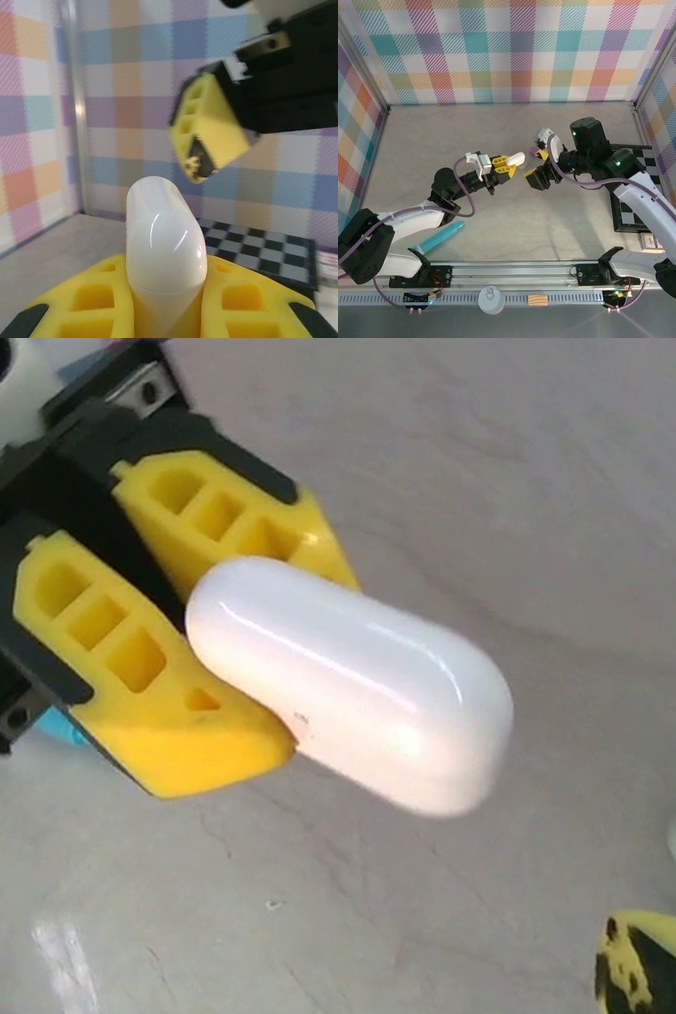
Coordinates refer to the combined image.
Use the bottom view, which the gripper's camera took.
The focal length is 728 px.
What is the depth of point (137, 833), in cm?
43.4
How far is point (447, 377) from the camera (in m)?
0.578
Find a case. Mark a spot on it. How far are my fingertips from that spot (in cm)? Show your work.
Where the fingertips would meet: pixel (278, 953), depth ≈ 9.3 cm
Case: pixel (349, 684), depth ≈ 10.9 cm
Forward = object depth - fingertip depth = 10.9 - 9.3 = 1.6 cm
Right of the fingertips ≈ 1.1 cm
Down from the fingertips ≈ -3.4 cm
Total distance = sqrt(forward^2 + right^2 + down^2) = sqrt(1.6^2 + 1.1^2 + (-3.4)^2) = 3.9 cm
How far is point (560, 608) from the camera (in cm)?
45.3
